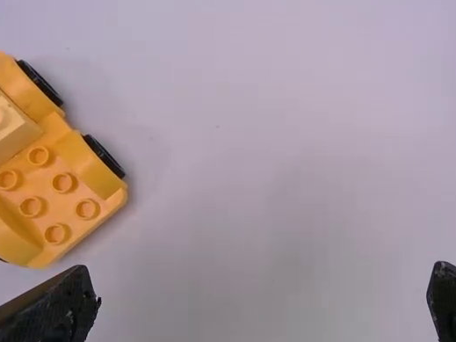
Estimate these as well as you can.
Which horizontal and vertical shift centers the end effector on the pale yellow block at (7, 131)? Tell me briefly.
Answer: I'd say 10.3 cm to the left and 2.2 cm up.
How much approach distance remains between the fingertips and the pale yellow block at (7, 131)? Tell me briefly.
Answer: About 5.8 cm.
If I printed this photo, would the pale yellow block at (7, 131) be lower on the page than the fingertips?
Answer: No.
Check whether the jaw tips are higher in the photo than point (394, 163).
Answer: No.
